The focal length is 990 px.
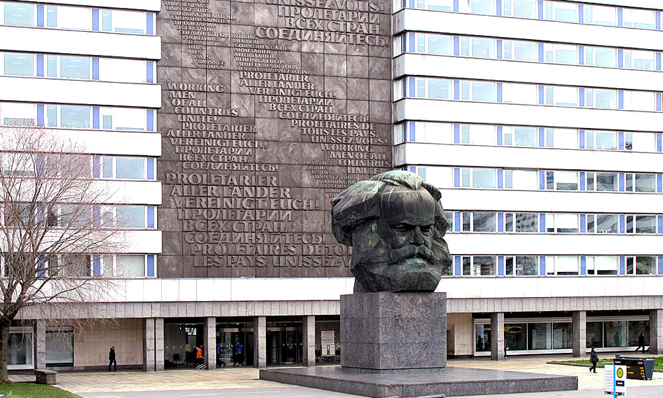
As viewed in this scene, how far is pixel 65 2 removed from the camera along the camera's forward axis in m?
52.8

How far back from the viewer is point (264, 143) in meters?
55.8

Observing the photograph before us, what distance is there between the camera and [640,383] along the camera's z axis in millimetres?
40656

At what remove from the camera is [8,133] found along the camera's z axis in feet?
161

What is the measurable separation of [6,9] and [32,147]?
1176 cm

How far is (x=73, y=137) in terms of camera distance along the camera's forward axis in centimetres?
5194

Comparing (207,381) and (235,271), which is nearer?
(207,381)

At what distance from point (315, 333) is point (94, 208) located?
18.6 meters

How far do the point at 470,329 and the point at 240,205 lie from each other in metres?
18.2

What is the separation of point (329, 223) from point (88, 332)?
48.7 feet

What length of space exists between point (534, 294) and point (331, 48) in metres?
19.5

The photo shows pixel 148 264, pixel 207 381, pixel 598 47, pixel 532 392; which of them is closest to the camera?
pixel 532 392

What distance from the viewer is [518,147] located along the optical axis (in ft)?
200

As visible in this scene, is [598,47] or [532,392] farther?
[598,47]

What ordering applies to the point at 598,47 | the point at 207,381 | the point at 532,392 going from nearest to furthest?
1. the point at 532,392
2. the point at 207,381
3. the point at 598,47

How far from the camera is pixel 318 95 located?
57.2 m

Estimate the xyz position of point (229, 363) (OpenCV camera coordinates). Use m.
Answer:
(-5.87, 9.51, 57.16)

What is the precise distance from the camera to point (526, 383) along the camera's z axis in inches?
1288

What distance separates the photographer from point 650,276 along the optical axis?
209 feet

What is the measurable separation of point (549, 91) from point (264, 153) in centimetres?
1896

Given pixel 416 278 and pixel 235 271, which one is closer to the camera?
pixel 416 278

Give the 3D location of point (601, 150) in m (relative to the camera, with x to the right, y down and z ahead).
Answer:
(17.21, -3.10, 63.09)

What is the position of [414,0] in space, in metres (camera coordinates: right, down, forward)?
(4.97, -11.85, 59.12)
